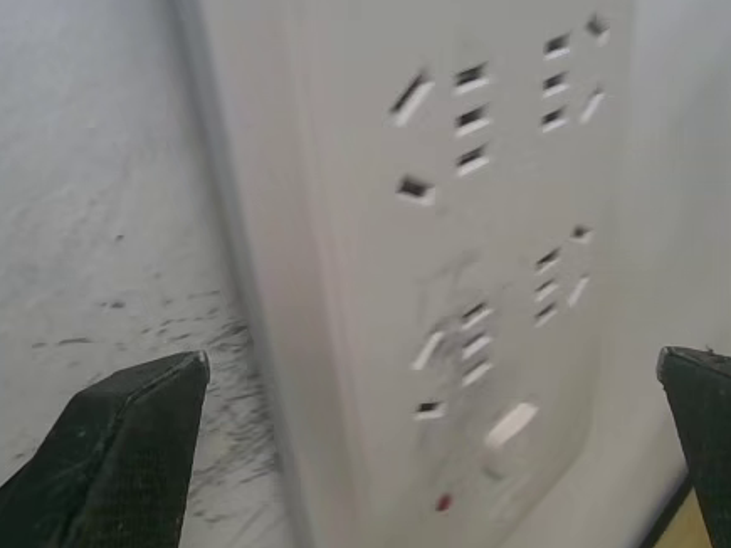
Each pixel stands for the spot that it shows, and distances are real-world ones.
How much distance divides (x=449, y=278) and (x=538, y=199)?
0.083 ft

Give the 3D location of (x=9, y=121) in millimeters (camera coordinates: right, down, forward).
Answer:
(-46, -19, 86)

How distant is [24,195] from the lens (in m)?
0.09

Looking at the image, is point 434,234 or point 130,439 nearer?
point 130,439

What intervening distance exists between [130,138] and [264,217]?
2.2 cm

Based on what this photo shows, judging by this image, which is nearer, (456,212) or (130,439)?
(130,439)

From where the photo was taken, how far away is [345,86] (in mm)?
85

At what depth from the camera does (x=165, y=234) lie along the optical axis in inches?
4.03

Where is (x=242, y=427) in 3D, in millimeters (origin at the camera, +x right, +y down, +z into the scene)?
(-22, 28, 120)

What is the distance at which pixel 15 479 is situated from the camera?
2.61 inches

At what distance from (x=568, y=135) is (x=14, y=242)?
0.09 meters

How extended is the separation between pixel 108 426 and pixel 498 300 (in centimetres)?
7.3

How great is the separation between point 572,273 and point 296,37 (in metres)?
0.08

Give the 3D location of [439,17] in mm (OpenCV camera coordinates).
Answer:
(10, -35, 92)

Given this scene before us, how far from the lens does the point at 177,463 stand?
3.40 inches

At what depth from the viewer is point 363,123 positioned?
0.09 metres

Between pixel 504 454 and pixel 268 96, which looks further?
pixel 504 454

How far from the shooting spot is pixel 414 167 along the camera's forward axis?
0.317 ft

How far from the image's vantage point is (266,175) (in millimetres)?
93

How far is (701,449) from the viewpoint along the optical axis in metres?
0.09

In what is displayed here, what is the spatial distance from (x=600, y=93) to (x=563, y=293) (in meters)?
0.04
